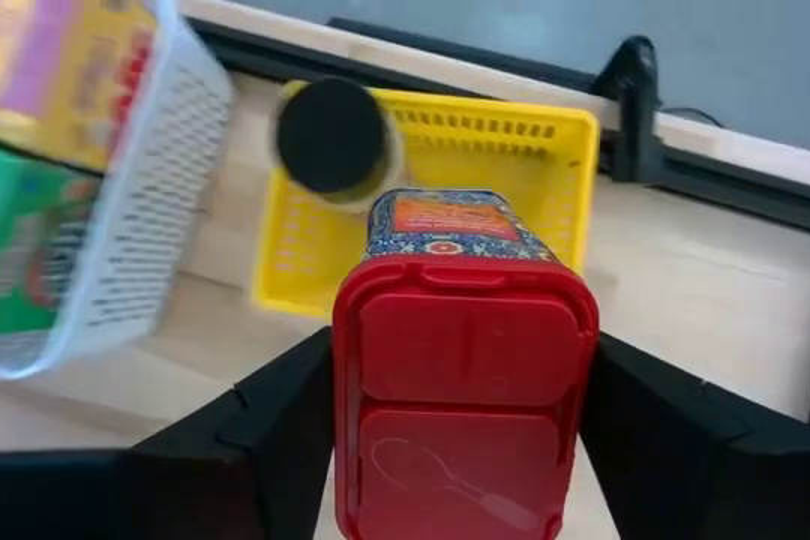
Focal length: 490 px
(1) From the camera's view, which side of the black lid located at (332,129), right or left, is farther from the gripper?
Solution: left
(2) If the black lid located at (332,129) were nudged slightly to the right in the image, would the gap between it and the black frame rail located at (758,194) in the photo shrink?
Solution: yes
